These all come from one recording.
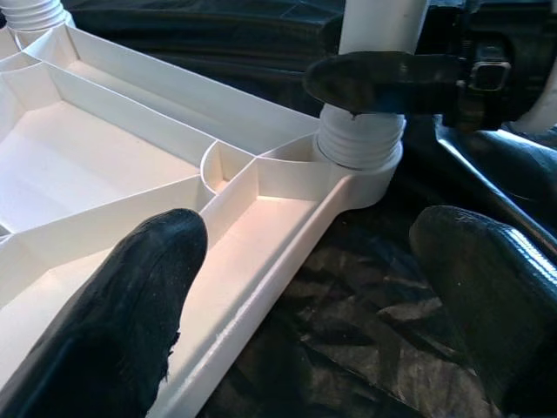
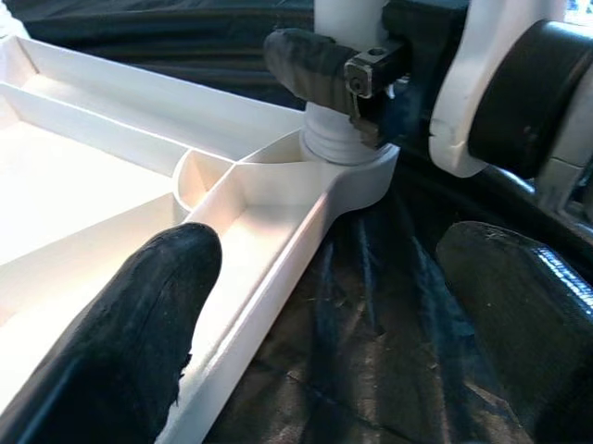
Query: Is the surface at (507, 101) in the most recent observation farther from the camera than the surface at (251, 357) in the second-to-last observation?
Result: No
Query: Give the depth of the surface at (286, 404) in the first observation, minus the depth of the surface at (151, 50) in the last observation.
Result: -159 millimetres
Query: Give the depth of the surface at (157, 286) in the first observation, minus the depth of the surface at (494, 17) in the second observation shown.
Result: -29 millimetres
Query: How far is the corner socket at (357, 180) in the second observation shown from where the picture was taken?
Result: 169 millimetres
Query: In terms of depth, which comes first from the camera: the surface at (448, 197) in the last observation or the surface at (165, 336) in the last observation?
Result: The surface at (165, 336) in the last observation
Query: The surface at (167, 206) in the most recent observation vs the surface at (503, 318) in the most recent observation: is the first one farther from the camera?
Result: Yes
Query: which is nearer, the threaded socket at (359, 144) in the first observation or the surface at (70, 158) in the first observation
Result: The threaded socket at (359, 144) in the first observation
